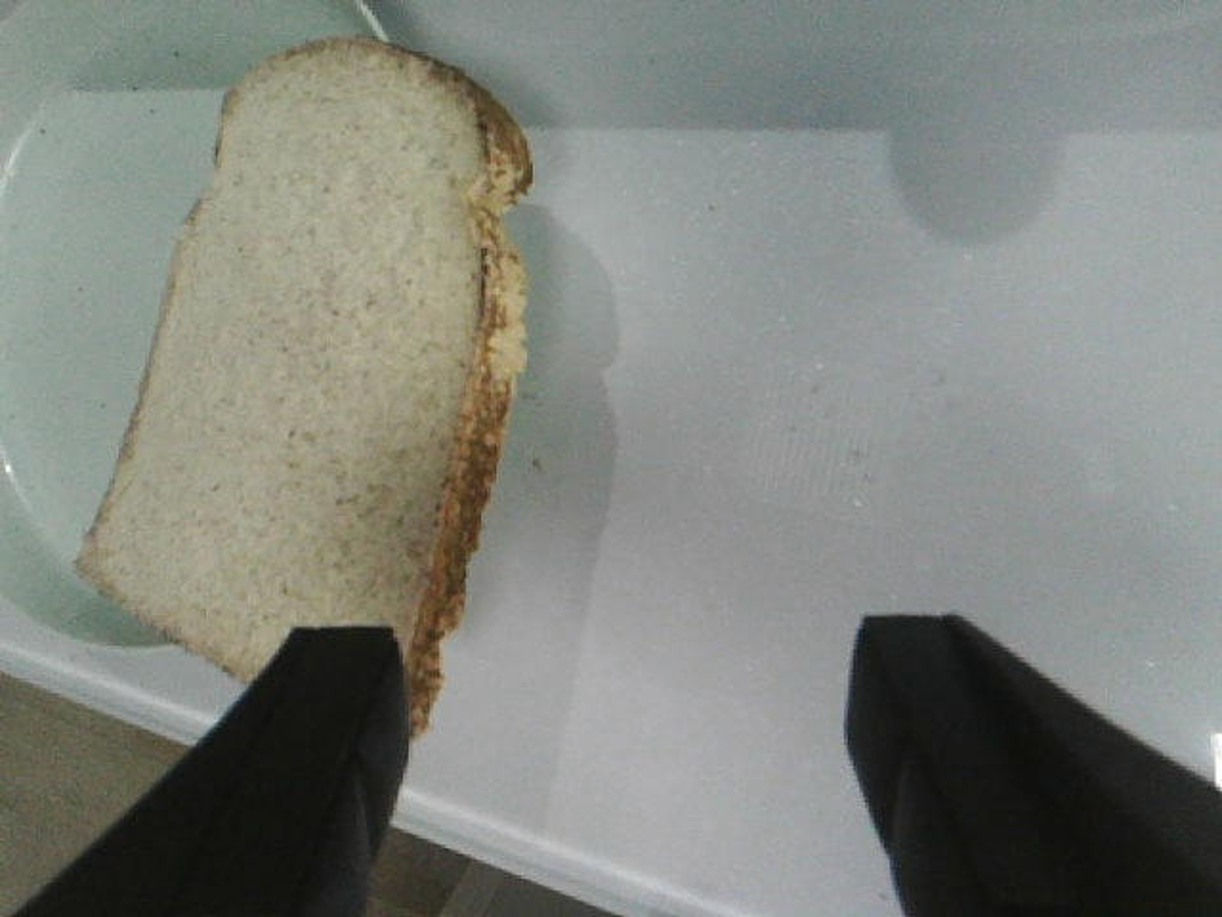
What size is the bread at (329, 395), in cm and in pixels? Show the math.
Actual size ≈ 13.4 cm
Edges: (241, 677), (435, 62)
Apparent size = √((435 − 241)² + (677 − 62)²) = 645 px
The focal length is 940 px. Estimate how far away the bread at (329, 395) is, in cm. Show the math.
Depth = focal length × actual size ÷ apparent size = 940 × 13.4 ÷ 645 = 19.5 cm
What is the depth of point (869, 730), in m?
0.101
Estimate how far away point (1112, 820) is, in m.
0.071
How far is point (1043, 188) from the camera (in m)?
0.180
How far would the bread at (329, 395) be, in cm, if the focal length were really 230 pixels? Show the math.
Depth = focal length × actual size ÷ apparent size = 230 × 13.4 ÷ 645 = 4.8 cm
